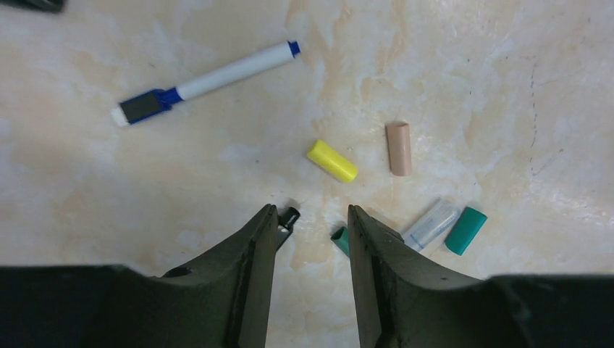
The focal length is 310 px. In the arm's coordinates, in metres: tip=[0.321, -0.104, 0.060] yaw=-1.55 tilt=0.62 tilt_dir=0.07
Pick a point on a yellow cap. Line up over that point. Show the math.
Yellow cap: at (323, 155)
Going straight down, the gripper lands at: (315, 185)
Error right in the image ≈ 0.005 m
Error up in the image ≈ 0.021 m
Image right, in the arm's axes = (cos(yaw), sin(yaw)) = (cos(-1.55), sin(-1.55)) = (0.021, -1.000)
Image up, in the arm's axes = (-sin(yaw), cos(yaw)) = (1.000, 0.021)
Move = error right × image right + error up × image up = 0.005 × (0.021, -1.000) + 0.021 × (1.000, 0.021) = (0.021, -0.005) m
New position = tip + move = (0.321, -0.104) + (0.021, -0.005) = (0.342, -0.109) m
Distance to move = √(0.021² + (-0.005)²) = 0.022 m
Lined up before the move (within 0.02 m)? 0.022 ≥ 0.02, so no
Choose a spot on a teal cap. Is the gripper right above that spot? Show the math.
Teal cap: at (472, 219)
Going straight down, the gripper lands at: (315, 185)
Error right in the image ≈ 0.101 m
Error up in the image ≈ -0.021 m
Image right, in the arm's axes = (cos(yaw), sin(yaw)) = (cos(-1.55), sin(-1.55)) = (0.021, -1.000)
Image up, in the arm's axes = (-sin(yaw), cos(yaw)) = (1.000, 0.021)
Move = error right × image right + error up × image up = 0.101 × (0.021, -1.000) + (-0.021) × (1.000, 0.021) = (-0.019, -0.101) m
New position = tip + move = (0.321, -0.104) + (-0.019, -0.101) = (0.302, -0.205) m
Distance to move = √((-0.019)² + (-0.101)²) = 0.103 m
Lined up (within 0.02 m)? 0.103 ≥ 0.02, so no
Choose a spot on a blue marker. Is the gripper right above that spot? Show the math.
Blue marker: at (154, 101)
Going straight down, the gripper lands at: (315, 185)
Error right in the image ≈ -0.087 m
Error up in the image ≈ 0.052 m
Image right, in the arm's axes = (cos(yaw), sin(yaw)) = (cos(-1.55), sin(-1.55)) = (0.021, -1.000)
Image up, in the arm's axes = (-sin(yaw), cos(yaw)) = (1.000, 0.021)
Move = error right × image right + error up × image up = -0.087 × (0.021, -1.000) + 0.052 × (1.000, 0.021) = (0.050, 0.088) m
New position = tip + move = (0.321, -0.104) + (0.050, 0.088) = (0.371, -0.016) m
Distance to move = √(0.050² + 0.088²) = 0.101 m
Lined up (within 0.02 m)? 0.101 ≥ 0.02, so no
